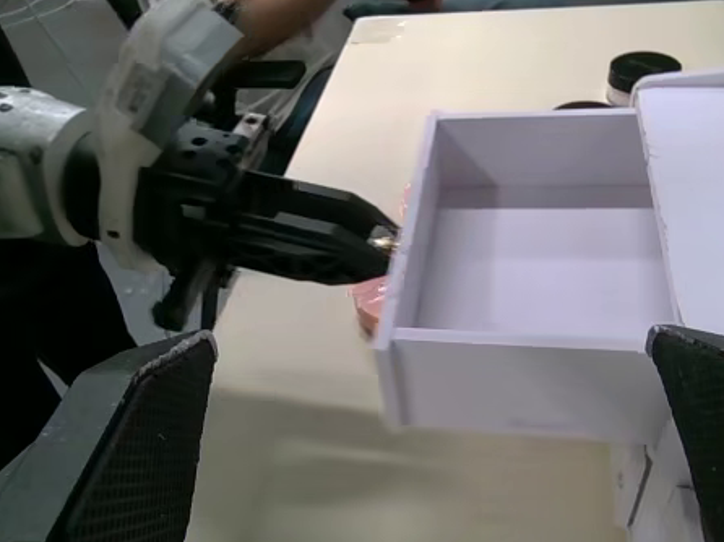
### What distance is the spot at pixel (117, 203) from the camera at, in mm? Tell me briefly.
Looking through the camera, the spot at pixel (117, 203) is about 245 millimeters away.

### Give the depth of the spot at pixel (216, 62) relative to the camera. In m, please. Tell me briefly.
The depth of the spot at pixel (216, 62) is 0.216 meters.

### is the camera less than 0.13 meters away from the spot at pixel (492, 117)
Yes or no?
no

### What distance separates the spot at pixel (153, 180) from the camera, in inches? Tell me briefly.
The spot at pixel (153, 180) is at a depth of 9.5 inches.

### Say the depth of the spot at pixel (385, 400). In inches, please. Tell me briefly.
Along the camera's viewing axis, the spot at pixel (385, 400) is 8.5 inches out.

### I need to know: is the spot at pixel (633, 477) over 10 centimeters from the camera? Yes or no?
yes

